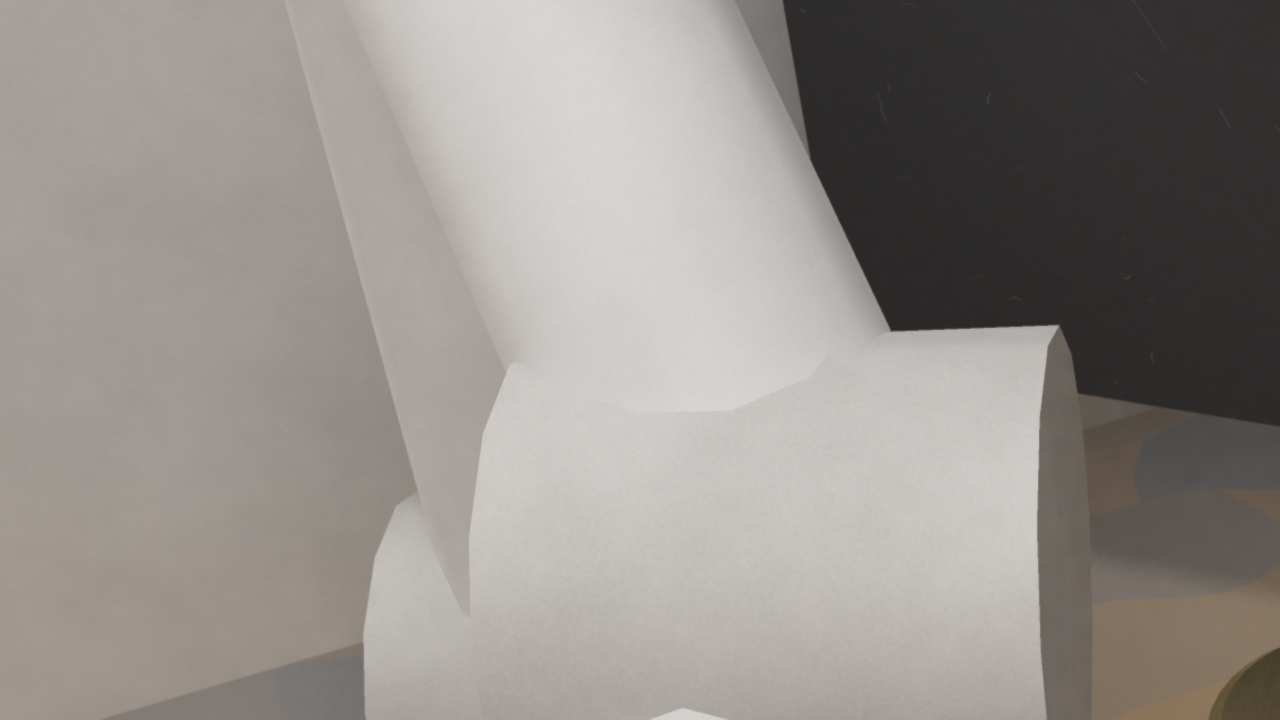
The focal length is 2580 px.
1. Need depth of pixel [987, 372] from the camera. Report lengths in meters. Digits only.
0.492
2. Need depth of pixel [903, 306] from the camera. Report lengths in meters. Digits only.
0.814
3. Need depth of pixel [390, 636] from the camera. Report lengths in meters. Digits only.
0.707
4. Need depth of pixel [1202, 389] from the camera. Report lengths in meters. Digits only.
0.775
